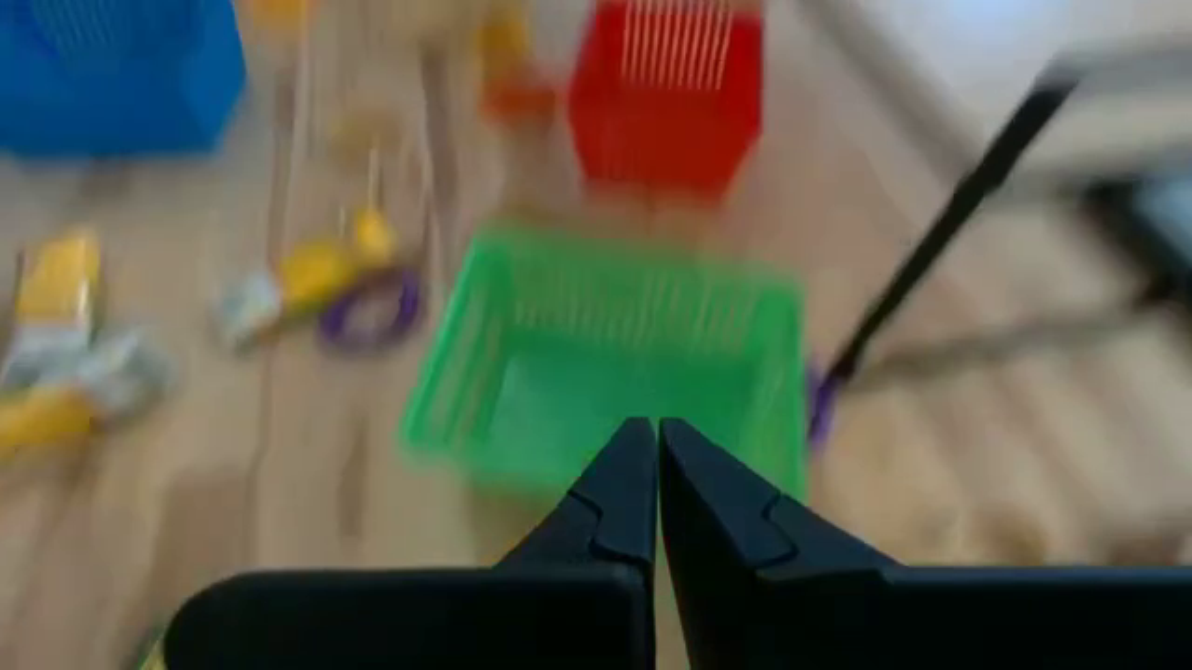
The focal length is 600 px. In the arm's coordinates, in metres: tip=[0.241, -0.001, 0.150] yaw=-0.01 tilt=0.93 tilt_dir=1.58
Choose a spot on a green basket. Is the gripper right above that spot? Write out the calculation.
Green basket: at (615, 363)
Where the gripper would land: (646, 597)
Error right in the image ≈ -0.012 m
Error up in the image ≈ 0.110 m
Image right, in the arm's axes = (cos(yaw), sin(yaw)) = (cos(-0.01), sin(-0.01)) = (1.000, -0.010)
Image up, in the arm's axes = (-sin(yaw), cos(yaw)) = (0.010, 1.000)
Move = error right · image right + error up · image up = -0.012 · (1.000, -0.010) + 0.110 · (0.010, 1.000) = (-0.011, 0.110) m
New position = tip + move = (0.241, -0.001) + (-0.011, 0.110) = (0.230, 0.109) m
Distance to move = √((-0.011)² + 0.110²) = 0.111 m
Lined up (within 0.02 m)? 0.111 ≥ 0.02, so no
